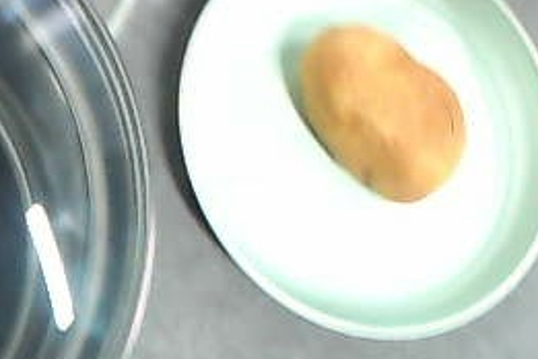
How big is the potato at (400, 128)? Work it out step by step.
Real size ≈ 9.1 cm
Edge pixels: (307, 51), (453, 172)
Size in pixels = √((453 - 307)² + (172 - 51)²) = 190 px
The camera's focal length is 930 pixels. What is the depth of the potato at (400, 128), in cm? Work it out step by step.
Depth = focal length × real size / size in pixels = 930 × 9.1 / 190 = 44.5 cm
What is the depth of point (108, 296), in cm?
29.3
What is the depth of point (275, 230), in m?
0.455
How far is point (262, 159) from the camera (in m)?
0.460
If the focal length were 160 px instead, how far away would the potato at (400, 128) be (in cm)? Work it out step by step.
Depth = focal length × real size / size in pixels = 160 × 9.1 / 190 = 7.7 cm
